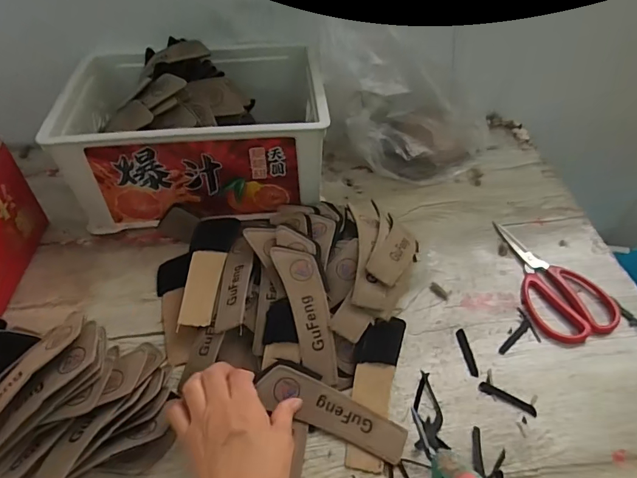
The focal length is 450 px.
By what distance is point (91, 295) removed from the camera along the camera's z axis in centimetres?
55.3

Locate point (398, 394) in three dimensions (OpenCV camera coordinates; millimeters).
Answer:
(83, 161, 464)

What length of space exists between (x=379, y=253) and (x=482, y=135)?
0.368m

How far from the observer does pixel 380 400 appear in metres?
0.455

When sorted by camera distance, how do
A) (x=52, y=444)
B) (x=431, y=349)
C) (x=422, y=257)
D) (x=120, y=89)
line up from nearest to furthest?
1. (x=52, y=444)
2. (x=431, y=349)
3. (x=422, y=257)
4. (x=120, y=89)

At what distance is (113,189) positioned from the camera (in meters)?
0.585

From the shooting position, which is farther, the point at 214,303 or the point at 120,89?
the point at 120,89

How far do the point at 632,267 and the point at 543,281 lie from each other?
2.126 feet

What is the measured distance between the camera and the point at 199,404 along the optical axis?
38.0cm

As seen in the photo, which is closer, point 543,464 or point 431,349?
point 543,464

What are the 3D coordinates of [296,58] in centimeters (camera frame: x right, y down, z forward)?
(-3.4, -27.7, 68.6)

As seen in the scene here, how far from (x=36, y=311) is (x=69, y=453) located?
22.8cm

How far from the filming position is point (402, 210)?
652 millimetres

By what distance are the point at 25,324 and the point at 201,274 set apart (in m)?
0.211

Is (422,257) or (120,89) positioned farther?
(120,89)

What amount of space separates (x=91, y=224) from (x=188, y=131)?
20.7 centimetres

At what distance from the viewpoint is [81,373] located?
377 mm

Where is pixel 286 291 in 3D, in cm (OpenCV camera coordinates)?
(-3.4, 5.7, 48.2)

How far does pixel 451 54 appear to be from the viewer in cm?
74.5

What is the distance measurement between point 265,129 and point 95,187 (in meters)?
0.236

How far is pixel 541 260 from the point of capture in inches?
22.79

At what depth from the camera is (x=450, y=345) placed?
0.502 m

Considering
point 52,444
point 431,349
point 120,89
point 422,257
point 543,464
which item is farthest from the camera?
point 120,89
